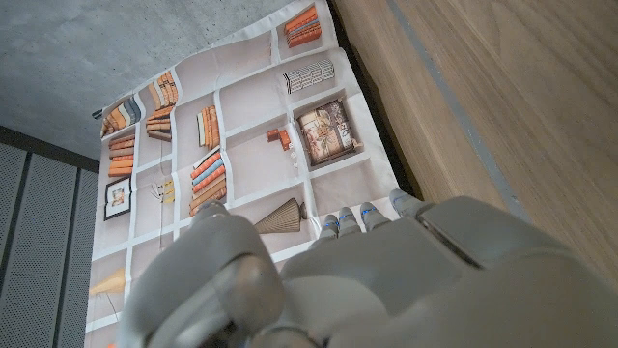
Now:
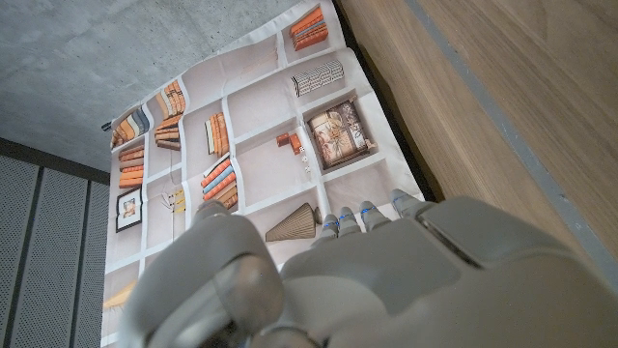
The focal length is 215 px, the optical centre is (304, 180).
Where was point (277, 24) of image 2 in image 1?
[272, 21]
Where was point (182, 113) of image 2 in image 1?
[175, 104]
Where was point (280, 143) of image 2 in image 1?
[269, 139]
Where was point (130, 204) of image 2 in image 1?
[119, 193]
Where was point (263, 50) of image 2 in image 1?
[257, 46]
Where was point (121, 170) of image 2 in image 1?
[111, 159]
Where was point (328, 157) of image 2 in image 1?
[316, 154]
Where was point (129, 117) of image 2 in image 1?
[121, 106]
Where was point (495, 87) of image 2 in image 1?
[463, 95]
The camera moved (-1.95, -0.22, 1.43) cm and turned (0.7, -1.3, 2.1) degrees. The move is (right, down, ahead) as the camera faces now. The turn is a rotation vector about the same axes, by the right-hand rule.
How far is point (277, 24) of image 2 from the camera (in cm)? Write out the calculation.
In image 1: (272, 21)
Lens distortion: small, but non-square pixels can throw off triangulation
Depth ~ 72.9 cm
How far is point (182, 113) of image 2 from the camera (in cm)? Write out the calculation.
In image 1: (175, 104)
Lens distortion: small, but non-square pixels can throw off triangulation
Depth ~ 70.9 cm
